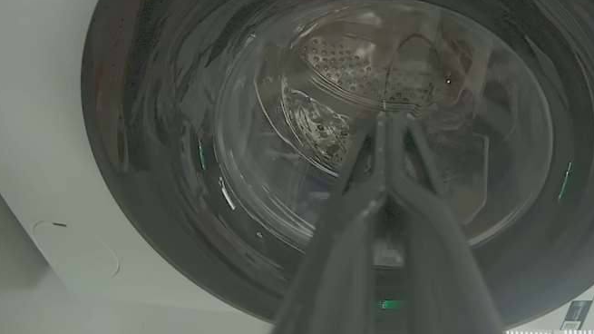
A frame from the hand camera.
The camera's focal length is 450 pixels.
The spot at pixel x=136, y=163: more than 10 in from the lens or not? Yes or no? Yes.
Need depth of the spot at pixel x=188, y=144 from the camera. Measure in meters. It's about 0.421 m away.
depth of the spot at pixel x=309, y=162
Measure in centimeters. 48.3 cm.
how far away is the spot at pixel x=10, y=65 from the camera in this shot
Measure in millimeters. I'd say 457 mm.
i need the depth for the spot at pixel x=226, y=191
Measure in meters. Depth: 0.457 m.
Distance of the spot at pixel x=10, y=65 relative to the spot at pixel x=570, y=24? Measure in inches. ~19.1 in
